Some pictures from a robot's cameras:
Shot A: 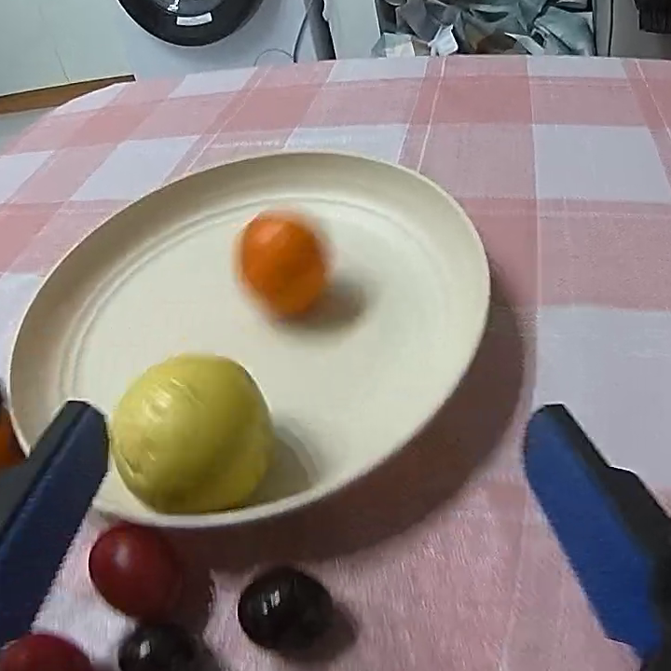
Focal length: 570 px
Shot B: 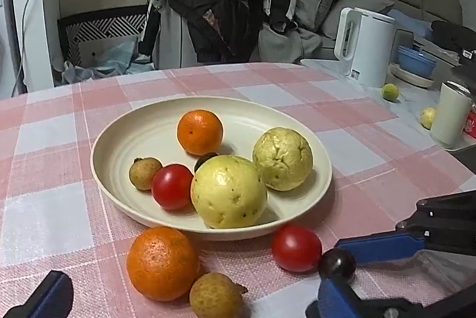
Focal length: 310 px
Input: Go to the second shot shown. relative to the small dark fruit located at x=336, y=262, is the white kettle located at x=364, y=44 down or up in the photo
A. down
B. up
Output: B
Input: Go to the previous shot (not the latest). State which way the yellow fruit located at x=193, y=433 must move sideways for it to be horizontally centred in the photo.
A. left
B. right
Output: B
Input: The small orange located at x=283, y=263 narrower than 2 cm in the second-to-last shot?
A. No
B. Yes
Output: A
